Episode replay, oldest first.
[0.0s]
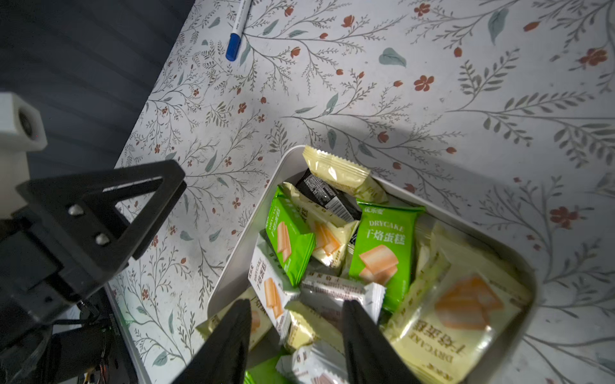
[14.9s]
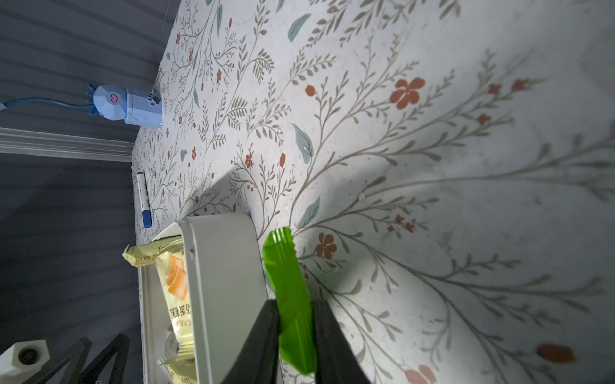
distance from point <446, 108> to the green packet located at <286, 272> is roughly 95 millimeters
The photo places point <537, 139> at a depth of 74 millimeters.
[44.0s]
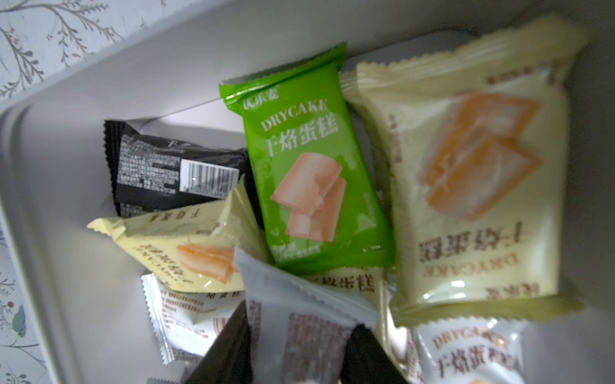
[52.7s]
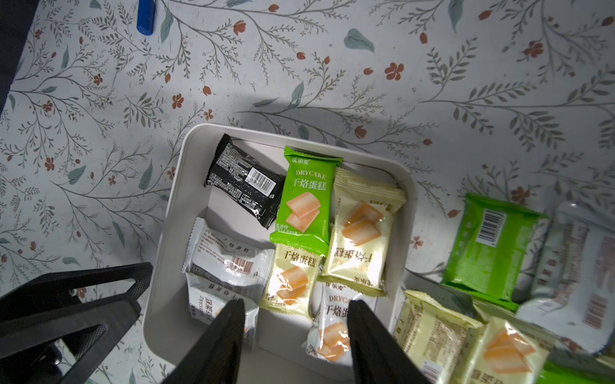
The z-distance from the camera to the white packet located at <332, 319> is 183 millimeters.
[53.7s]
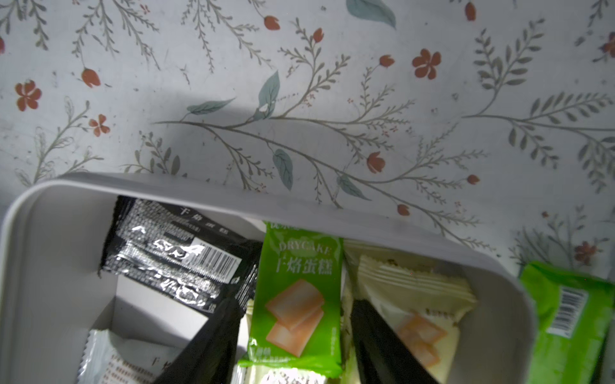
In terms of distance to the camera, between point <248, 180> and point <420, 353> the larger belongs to point <248, 180>.
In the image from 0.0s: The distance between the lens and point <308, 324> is 154 millimeters.
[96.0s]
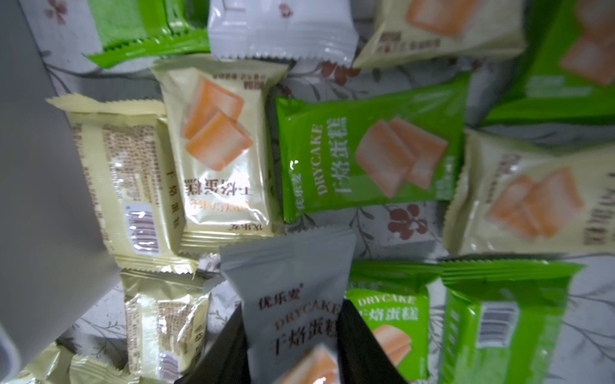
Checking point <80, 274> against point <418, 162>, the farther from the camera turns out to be point <80, 274>.
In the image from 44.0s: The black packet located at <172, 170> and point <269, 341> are 80 millimeters apart.
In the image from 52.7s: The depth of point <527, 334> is 157 millimeters.
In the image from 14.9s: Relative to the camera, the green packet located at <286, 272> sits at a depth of 92 millimeters.
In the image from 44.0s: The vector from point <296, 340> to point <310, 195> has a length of 45 millimeters.
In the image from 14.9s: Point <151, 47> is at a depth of 451 millimeters.
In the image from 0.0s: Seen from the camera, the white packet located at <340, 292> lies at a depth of 168 millimeters.
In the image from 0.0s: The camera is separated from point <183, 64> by 441 millimeters.
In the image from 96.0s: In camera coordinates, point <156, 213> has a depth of 101 millimeters.
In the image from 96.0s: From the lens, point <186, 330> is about 128 millimeters away.
